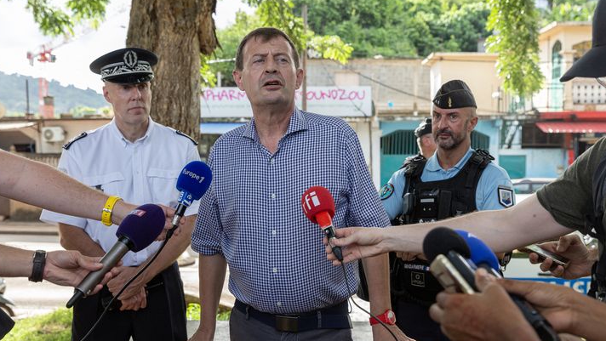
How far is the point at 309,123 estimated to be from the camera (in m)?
3.32

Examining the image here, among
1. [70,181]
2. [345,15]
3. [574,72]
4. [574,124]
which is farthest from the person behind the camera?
[345,15]

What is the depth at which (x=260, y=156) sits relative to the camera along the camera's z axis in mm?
3271

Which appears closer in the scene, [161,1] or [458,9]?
[161,1]

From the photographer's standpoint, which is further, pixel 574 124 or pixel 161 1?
pixel 574 124

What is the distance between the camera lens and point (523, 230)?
2.47 metres

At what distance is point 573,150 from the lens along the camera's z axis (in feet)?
81.1

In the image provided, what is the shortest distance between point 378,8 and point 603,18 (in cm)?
3805

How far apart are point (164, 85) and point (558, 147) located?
73.5ft

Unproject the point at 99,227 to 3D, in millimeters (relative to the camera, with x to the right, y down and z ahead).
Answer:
(-1157, 324, 3617)

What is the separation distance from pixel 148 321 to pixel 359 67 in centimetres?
2638

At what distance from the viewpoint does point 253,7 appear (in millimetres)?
8501

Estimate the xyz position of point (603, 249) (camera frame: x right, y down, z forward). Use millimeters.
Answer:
(1012, 266, 2132)

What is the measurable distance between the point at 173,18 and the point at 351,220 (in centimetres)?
325

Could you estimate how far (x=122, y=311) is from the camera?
3503 millimetres

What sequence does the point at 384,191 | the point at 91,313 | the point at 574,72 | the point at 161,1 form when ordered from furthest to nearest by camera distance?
the point at 161,1, the point at 384,191, the point at 91,313, the point at 574,72

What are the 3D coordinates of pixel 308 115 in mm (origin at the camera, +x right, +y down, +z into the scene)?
(30, -296, 3404)

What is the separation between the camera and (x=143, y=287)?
3448 millimetres

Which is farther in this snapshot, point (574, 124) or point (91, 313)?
point (574, 124)

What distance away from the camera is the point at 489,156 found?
4184mm

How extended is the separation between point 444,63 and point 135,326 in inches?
986

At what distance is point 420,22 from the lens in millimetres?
38689

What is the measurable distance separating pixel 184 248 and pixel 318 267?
952 mm
